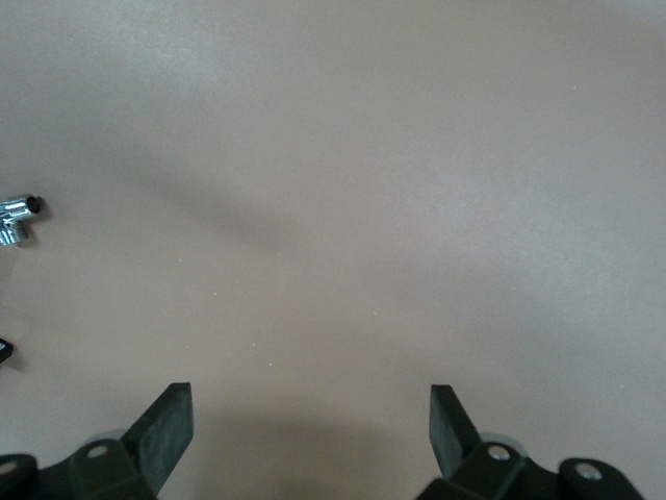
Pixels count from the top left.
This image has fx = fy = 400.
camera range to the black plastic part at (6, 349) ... 37.0 cm
